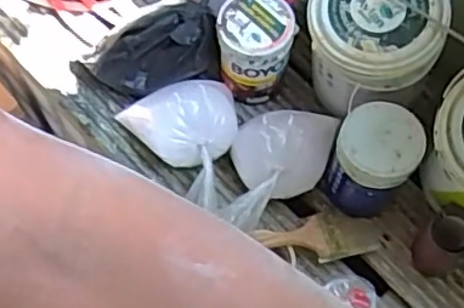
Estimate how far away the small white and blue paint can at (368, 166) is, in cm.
94.0
